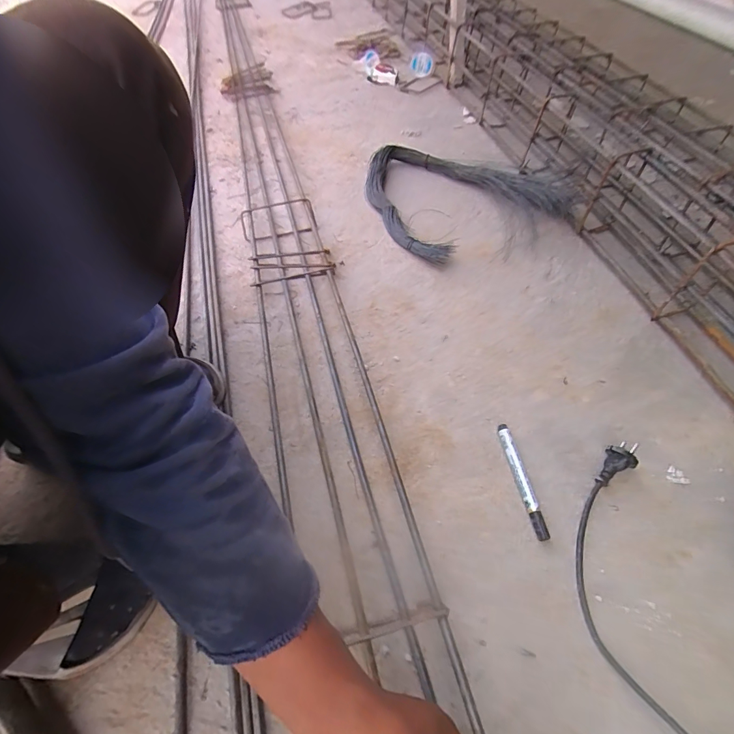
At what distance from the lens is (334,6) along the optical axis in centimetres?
167.0

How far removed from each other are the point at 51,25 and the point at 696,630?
747 mm

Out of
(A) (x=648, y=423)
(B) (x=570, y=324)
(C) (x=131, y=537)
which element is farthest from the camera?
(B) (x=570, y=324)

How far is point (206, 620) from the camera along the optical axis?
0.849 ft

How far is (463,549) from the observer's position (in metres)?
0.452

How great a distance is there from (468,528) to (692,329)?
48.8 centimetres

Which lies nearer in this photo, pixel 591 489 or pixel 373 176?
pixel 591 489

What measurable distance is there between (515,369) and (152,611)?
554 millimetres

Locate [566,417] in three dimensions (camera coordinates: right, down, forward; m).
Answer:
(0.276, 0.070, 0.542)

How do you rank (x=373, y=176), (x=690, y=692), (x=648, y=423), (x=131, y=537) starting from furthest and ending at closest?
1. (x=373, y=176)
2. (x=648, y=423)
3. (x=690, y=692)
4. (x=131, y=537)

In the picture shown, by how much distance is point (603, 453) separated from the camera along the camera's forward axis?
1.655 ft

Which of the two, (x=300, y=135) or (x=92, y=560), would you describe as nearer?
(x=92, y=560)

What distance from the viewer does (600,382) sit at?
573 millimetres

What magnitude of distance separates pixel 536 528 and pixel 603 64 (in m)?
1.263

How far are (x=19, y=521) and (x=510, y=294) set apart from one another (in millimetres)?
782

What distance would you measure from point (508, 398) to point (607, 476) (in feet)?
0.496

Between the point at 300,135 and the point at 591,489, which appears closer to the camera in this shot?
the point at 591,489

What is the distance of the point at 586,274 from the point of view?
0.698m

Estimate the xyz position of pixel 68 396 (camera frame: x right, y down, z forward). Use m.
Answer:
(-0.160, 0.016, 0.210)

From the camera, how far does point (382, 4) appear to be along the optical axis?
1636mm

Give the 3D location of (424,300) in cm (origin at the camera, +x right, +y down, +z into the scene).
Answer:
(10.1, -11.6, 68.4)

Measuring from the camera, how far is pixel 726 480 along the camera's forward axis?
48.4cm

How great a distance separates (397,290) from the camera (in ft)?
2.303
